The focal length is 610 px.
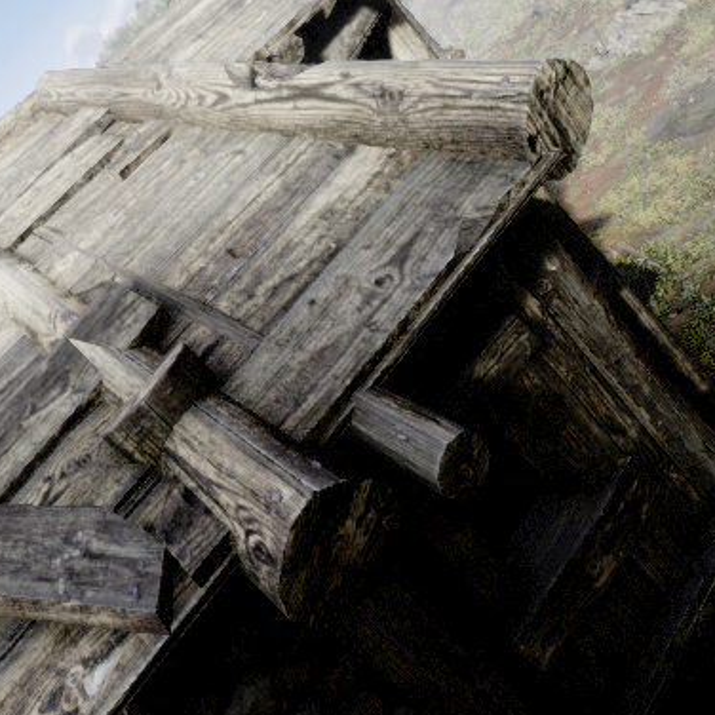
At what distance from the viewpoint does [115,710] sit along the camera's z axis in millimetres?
2005

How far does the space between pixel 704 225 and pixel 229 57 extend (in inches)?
392

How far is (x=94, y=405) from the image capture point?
9.72 feet

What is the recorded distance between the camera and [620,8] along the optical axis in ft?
75.6

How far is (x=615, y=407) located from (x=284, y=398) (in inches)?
95.5

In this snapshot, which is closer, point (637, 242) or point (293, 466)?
point (293, 466)

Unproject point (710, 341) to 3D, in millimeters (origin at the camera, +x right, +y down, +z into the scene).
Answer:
(5086, -265, 9575)

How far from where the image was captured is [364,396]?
7.97 feet

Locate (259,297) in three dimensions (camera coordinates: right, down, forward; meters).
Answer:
(-0.52, -0.31, 3.08)

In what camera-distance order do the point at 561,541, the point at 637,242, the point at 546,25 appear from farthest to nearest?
the point at 546,25
the point at 637,242
the point at 561,541

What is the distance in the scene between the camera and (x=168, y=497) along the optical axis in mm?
2412

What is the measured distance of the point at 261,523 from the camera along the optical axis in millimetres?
2069

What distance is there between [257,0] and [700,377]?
6.79 m

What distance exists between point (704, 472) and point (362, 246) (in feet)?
9.55

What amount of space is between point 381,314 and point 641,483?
7.63 ft

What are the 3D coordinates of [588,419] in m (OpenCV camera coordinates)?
(1.38, 0.37, 3.92)

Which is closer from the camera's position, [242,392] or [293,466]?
[293,466]

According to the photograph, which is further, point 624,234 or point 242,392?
point 624,234

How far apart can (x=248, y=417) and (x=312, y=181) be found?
1.69 meters

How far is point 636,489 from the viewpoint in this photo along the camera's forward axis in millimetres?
3953

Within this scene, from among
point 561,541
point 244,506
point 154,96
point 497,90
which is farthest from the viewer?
point 154,96

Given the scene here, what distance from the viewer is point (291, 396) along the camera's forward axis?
2500 mm

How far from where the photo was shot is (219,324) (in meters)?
3.04
